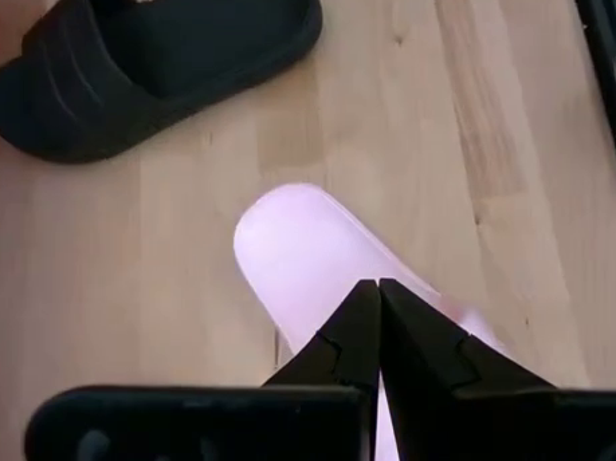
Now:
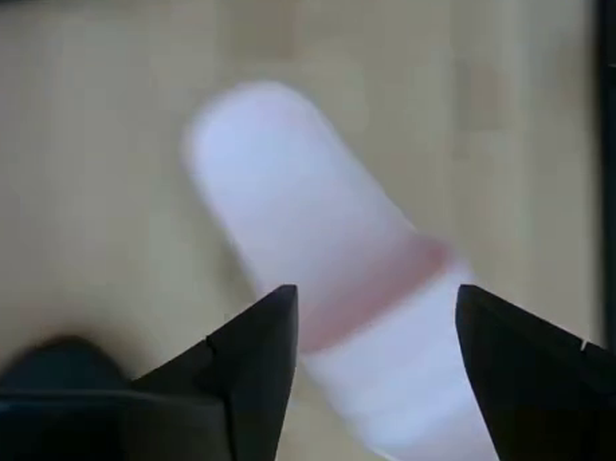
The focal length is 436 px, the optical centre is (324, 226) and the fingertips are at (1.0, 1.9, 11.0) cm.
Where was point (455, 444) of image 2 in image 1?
out of view
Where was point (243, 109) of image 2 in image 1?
[274, 205]
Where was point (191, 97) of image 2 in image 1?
[238, 202]
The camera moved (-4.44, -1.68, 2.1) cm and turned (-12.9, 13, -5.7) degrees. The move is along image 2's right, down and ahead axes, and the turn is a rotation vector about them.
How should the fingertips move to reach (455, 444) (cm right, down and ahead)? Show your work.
In image 1: out of view, so can't triangulate
Depth: about 25.5 cm
Right of the camera: about 7.7 cm
Down from the camera: about 12.9 cm
From the fingertips = (right, down, depth) - fingertips = (7.7, 12.9, 25.5) - (1.0, 1.9, 11.0) = (6.7, 11.0, 14.5) cm
If I closed now, would that point be between the fingertips? no
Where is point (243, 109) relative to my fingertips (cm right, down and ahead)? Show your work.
In image 1: (274, 205)
Lens distortion: small
Without the rotation = (274, 205) rotated by (12.9, -13, 5.7) degrees = (173, 89)
Disparity in x = 173 - 243 = -70 px
Pixels from centre = 173 - 324 = -151 px
Depth = (focal length * move right - pixels from centre * move ahead) / disparity = (436 * (-4.44) - (-151) * 2.1) / (-70) = (-1935.84 - (-317.1)) / (-70) = -1618.74 / (-70) = 23.1 cm
Right of the camera = (x - centre x) * depth / focal length = (243 - 324) * 23.1 / 436 = -4.3 cm
Down from the camera = (y - centre y) * depth / focal length = (109 - 226) * 23.1 / 436 = -6.2 cm
From the fingertips = (right, down, depth) - fingertips = (-4.3, -6.2, 23.1) - (1.0, 1.9, 11.0) = (-5.3, -8.1, 12.1) cm
If I closed now, would that point be between the fingertips? no
